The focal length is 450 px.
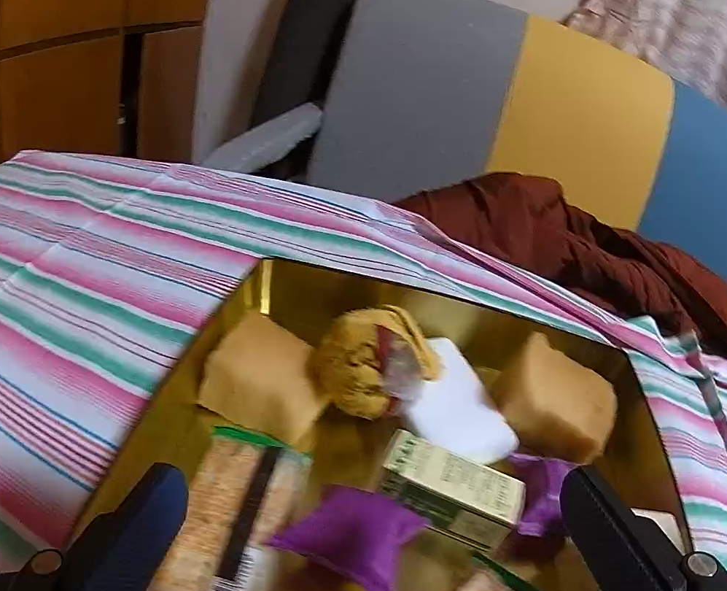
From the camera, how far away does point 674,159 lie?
814mm

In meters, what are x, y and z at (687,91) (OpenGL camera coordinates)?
(0.762, 0.510, -0.784)

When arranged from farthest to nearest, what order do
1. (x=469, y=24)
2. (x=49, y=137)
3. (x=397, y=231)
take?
(x=469, y=24) → (x=49, y=137) → (x=397, y=231)

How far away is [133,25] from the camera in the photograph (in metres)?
0.822

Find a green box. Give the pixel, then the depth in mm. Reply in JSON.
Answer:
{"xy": [453, 484], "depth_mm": 198}

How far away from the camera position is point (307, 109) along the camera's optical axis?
3.058 feet

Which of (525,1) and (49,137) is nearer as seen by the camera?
(49,137)

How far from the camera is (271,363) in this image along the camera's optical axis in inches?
9.62

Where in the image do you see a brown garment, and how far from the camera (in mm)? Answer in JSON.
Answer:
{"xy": [580, 247], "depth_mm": 540}

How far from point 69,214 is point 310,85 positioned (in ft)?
2.482

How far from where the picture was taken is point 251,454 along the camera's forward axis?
205mm

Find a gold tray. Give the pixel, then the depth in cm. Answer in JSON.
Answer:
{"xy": [296, 280], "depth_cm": 30.8}

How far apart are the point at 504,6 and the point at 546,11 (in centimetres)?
21.4

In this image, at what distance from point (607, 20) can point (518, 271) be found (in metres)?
0.940

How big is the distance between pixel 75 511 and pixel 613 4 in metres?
1.351

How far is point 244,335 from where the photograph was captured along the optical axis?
0.255 meters

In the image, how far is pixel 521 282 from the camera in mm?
441

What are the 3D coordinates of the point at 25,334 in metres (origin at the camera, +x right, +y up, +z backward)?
(-0.249, -0.022, -0.261)

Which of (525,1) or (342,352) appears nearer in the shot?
(342,352)

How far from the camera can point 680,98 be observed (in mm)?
782
